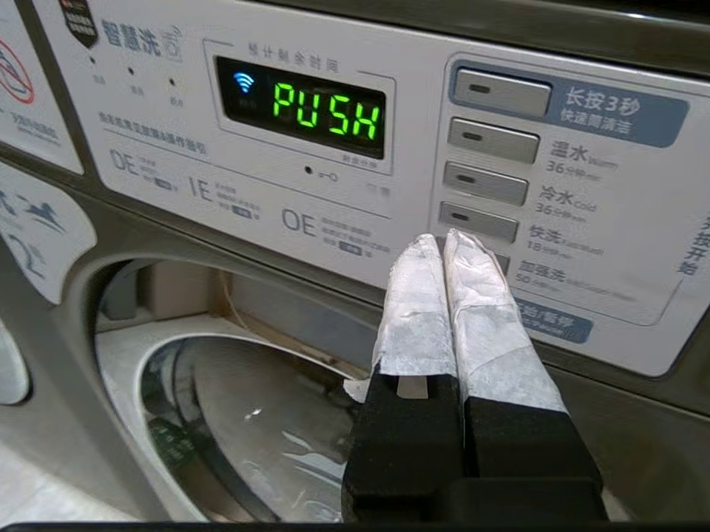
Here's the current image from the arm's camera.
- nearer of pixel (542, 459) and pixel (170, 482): pixel (542, 459)
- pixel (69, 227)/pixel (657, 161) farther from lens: pixel (69, 227)
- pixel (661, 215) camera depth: 13.8 centimetres
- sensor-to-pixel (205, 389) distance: 53.3 centimetres
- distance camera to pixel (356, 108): 17.2 centimetres
